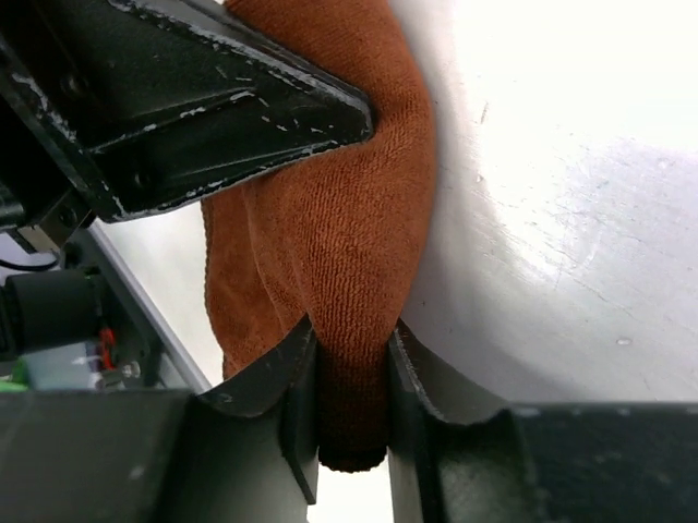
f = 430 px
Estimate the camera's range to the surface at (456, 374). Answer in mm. 92
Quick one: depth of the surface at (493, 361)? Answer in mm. 140
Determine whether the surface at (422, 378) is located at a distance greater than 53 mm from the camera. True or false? true
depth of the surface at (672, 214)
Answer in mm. 103
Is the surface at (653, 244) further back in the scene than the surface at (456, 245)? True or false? false
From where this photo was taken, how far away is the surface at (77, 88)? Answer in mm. 112
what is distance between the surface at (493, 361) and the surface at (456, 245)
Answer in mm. 40
